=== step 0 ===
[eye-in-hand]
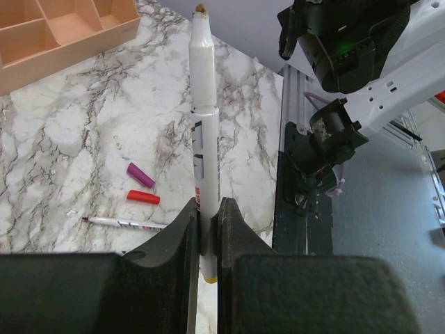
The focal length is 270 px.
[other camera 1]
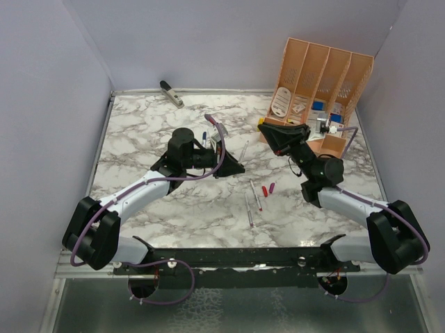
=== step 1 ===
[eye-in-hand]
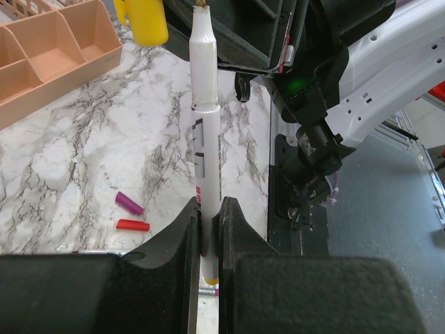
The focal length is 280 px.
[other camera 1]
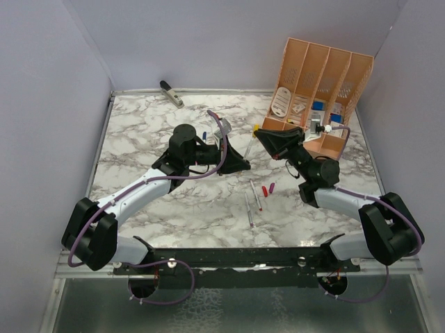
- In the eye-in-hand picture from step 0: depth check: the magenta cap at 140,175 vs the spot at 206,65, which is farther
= magenta cap at 140,175
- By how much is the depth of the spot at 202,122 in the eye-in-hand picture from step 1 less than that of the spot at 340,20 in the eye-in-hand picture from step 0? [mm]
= 120
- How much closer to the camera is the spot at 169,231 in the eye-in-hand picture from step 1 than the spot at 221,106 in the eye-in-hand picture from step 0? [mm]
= 421
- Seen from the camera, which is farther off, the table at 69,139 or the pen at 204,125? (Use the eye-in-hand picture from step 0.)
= table
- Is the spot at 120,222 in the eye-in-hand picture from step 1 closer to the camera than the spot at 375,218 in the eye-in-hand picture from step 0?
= yes
